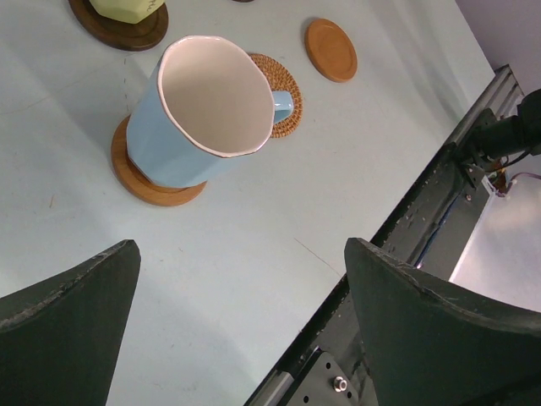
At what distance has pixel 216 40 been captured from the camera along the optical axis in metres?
0.232

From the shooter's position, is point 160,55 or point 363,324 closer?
point 363,324

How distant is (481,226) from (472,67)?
34.1 centimetres

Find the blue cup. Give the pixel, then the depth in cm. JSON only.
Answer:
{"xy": [209, 111], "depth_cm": 26.5}

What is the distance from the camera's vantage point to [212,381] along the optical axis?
30.1 centimetres

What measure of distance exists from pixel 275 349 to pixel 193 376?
85 millimetres

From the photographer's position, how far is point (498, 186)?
2.257 ft

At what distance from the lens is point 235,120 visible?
253 millimetres

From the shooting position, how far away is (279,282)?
14.26 inches

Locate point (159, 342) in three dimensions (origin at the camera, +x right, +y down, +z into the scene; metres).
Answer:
(-0.089, 0.110, 0.282)

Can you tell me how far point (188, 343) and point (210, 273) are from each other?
0.061 m

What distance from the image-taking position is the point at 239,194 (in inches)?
14.11

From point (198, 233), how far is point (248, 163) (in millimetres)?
95

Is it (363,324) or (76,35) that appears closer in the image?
(363,324)

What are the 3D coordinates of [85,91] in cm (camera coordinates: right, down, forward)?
(-15.4, -9.3, 29.1)

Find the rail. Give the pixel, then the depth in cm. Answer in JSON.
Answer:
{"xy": [424, 212], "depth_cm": 53.0}

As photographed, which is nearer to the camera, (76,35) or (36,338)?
(36,338)

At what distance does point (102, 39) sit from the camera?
1.003 feet

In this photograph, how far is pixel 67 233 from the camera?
26.0cm
